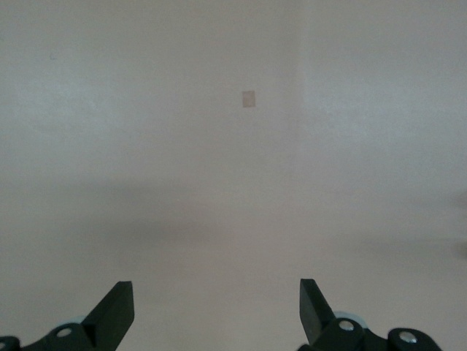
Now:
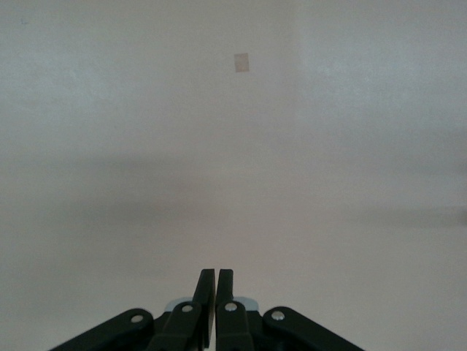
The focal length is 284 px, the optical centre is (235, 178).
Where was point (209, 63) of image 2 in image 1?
[218, 98]
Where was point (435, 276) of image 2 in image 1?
[433, 308]
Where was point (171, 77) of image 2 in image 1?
[182, 110]
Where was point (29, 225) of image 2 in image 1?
[36, 246]
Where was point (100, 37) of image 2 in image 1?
[120, 72]
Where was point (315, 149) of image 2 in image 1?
[316, 180]
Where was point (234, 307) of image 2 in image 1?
on the gripper
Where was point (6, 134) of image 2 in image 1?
[23, 158]
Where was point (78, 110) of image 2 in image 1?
[94, 137]
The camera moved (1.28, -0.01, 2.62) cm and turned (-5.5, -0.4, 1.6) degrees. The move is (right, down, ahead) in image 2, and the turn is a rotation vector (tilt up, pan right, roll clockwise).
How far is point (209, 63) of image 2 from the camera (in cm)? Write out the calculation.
In image 1: (218, 98)
Lens distortion: small
With the camera's turn undone = (218, 98) rotated by (5.5, 0.4, -1.6) degrees = (217, 68)
Shift in x = 217 - 209 = 8 px, too small to triangulate
Estimated depth ≈ 48.0 cm
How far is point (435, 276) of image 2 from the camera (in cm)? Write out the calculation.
In image 1: (433, 308)
Lens distortion: small
With the camera's turn undone = (433, 308) rotated by (5.5, 0.4, -1.6) degrees = (432, 272)
Shift in y = 272 - 276 = -4 px, too small to triangulate
Estimated depth ≈ 55.8 cm
